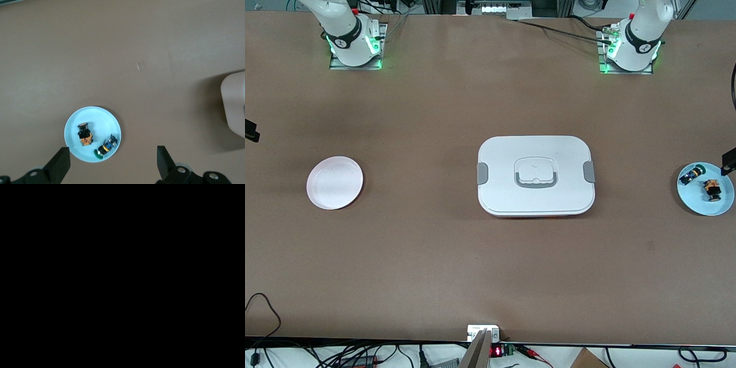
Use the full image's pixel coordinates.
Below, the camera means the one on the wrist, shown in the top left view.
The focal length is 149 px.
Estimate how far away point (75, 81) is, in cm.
48.4
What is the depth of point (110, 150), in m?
0.483
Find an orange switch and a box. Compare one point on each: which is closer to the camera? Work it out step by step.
Orange switch: at (85, 135), depth: about 46.2 cm
Box: at (235, 103), depth: about 38.7 cm
Depths: 38.7 < 46.2
Answer: box
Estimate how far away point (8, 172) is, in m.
0.509
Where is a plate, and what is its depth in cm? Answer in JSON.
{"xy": [95, 118], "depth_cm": 48.7}
